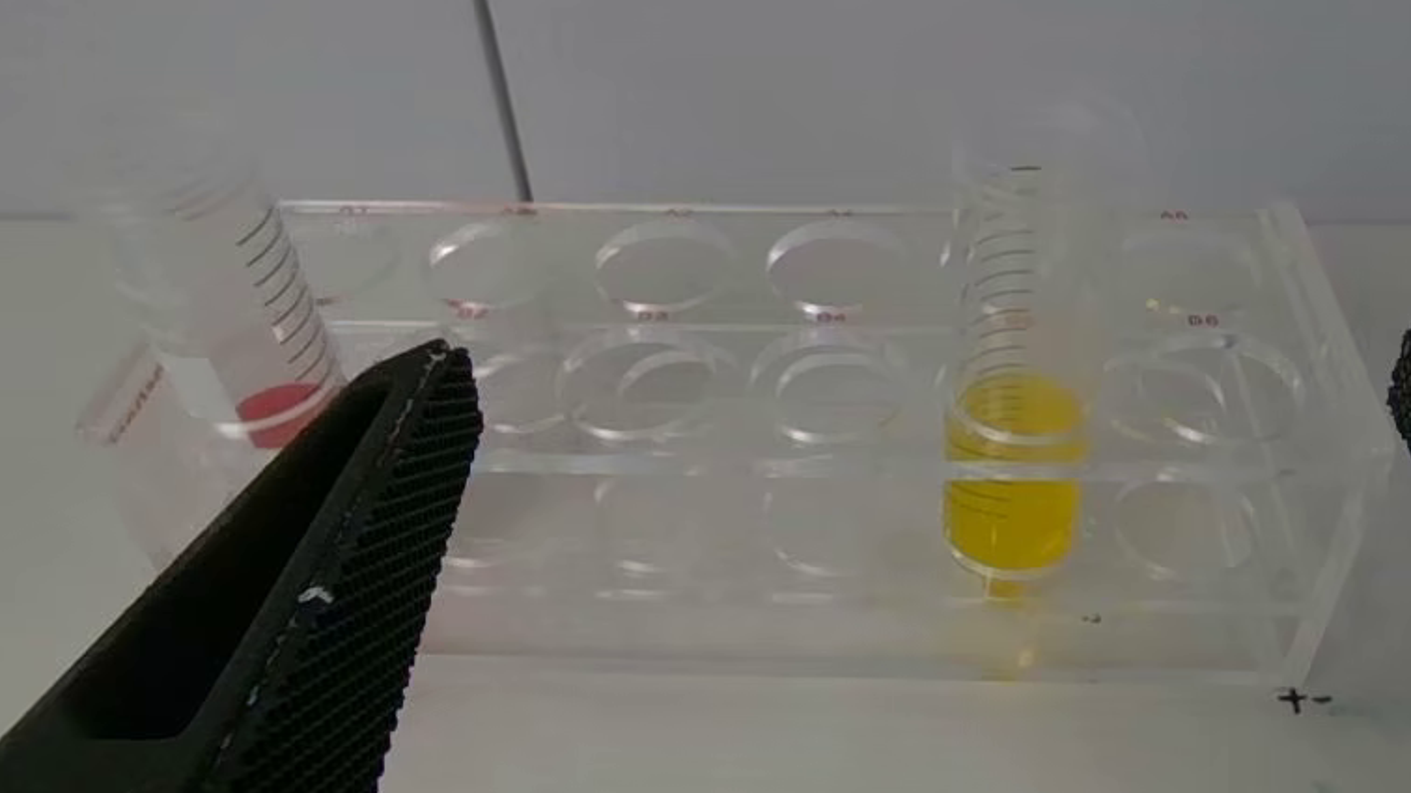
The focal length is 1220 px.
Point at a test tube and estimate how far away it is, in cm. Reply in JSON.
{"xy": [206, 260], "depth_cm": 20.3}
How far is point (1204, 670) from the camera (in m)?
0.262
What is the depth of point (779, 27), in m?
0.348
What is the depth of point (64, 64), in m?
0.364
